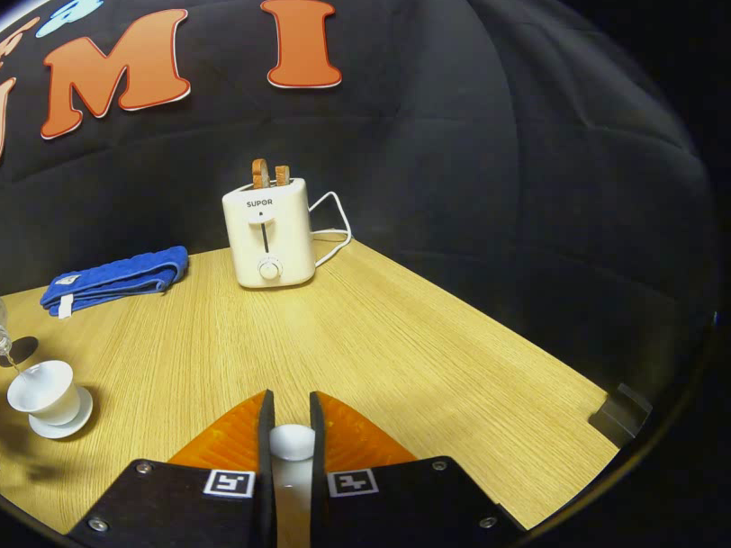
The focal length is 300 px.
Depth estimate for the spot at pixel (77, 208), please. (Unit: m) 0.395
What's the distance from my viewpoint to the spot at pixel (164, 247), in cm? 56.6
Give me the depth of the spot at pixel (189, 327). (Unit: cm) 32.8
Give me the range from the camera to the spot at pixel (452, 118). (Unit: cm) 64.5
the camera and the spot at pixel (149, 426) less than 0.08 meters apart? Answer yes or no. No
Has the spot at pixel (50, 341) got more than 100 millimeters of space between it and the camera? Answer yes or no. Yes
